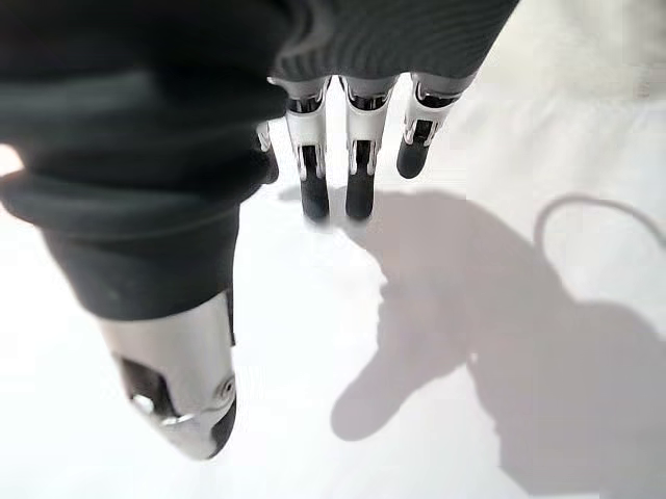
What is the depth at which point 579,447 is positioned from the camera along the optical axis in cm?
13.6

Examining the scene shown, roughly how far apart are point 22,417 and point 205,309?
173 mm

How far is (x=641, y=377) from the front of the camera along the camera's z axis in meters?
0.140

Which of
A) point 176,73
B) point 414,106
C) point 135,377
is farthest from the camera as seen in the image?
point 414,106

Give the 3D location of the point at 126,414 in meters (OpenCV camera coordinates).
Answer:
(-0.092, 0.072, 0.158)

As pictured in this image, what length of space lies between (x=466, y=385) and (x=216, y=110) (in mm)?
150

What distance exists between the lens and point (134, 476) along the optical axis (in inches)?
5.90

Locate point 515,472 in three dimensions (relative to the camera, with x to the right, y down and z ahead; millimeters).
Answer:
(82, 86, 136)

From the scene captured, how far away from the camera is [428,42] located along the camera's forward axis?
69 mm

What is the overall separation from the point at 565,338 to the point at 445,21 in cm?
14.6

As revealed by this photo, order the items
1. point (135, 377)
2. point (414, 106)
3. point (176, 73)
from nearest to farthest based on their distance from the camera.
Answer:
point (176, 73), point (135, 377), point (414, 106)

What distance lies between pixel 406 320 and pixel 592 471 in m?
0.094

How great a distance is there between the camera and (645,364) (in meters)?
0.141

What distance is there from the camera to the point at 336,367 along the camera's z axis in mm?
155

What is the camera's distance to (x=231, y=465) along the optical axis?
14.7cm

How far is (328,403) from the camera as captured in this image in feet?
0.494

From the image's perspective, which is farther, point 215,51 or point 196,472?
point 196,472

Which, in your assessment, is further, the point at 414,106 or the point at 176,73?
the point at 414,106

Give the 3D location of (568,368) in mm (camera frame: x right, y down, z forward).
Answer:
(110, 45, 145)

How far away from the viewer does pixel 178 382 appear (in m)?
0.069

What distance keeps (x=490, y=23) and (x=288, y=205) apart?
0.414ft

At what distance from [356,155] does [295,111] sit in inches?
1.34
